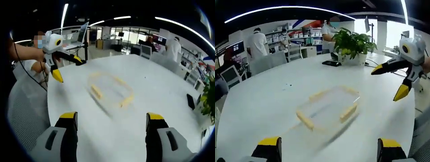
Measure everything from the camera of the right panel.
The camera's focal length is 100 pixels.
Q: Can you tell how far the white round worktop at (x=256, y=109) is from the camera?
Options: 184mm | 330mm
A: 330mm
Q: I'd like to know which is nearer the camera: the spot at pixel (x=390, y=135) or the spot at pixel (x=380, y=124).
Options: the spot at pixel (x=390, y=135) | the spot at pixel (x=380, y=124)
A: the spot at pixel (x=390, y=135)
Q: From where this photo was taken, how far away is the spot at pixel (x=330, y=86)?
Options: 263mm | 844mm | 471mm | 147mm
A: 471mm
